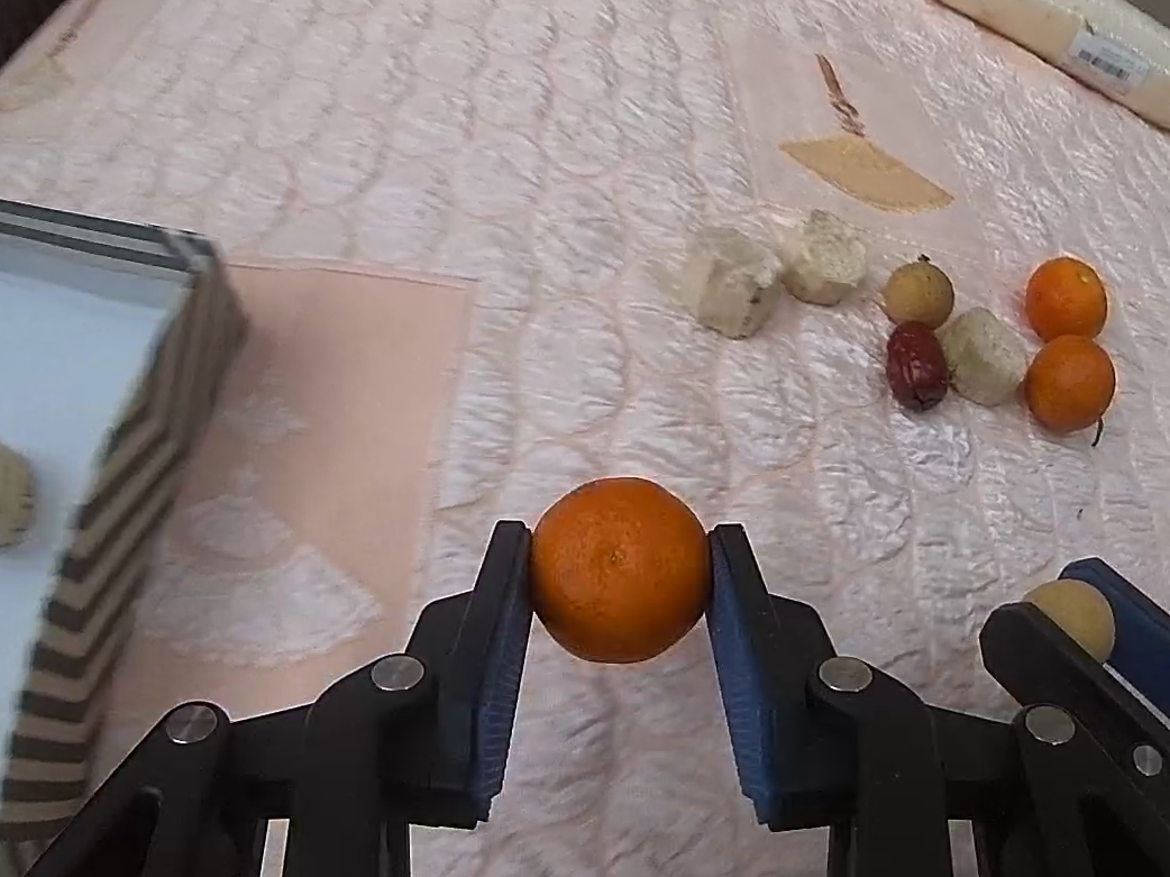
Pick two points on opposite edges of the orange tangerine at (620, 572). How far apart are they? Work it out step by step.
Real size ≈ 3.2 cm
Edge pixels: (620, 477), (620, 665)
Size in the image = 665 - 477 = 188 px
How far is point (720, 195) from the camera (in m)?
0.231
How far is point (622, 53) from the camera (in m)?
0.270
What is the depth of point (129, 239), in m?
0.148
